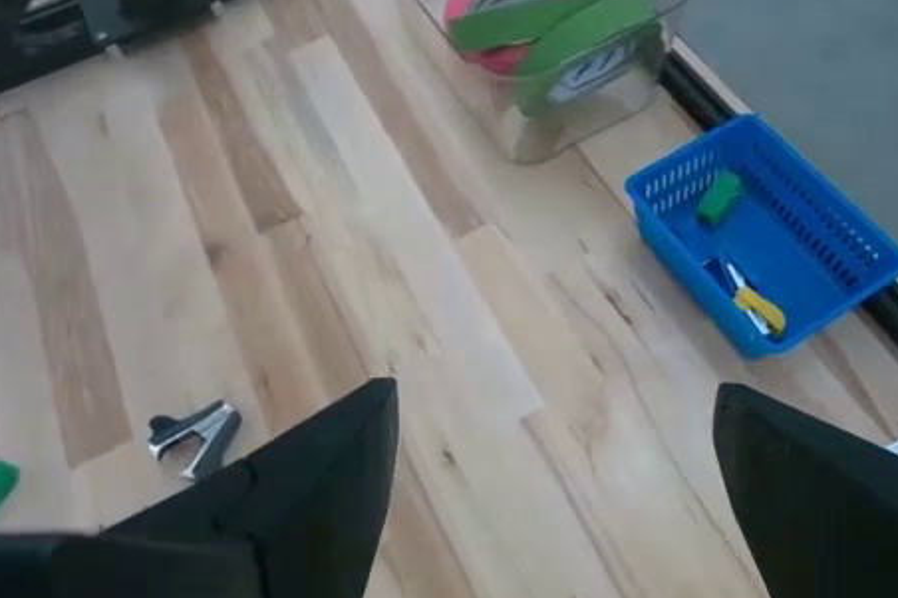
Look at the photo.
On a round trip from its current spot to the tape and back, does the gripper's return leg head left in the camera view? yes
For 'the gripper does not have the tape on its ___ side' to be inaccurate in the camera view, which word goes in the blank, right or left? right
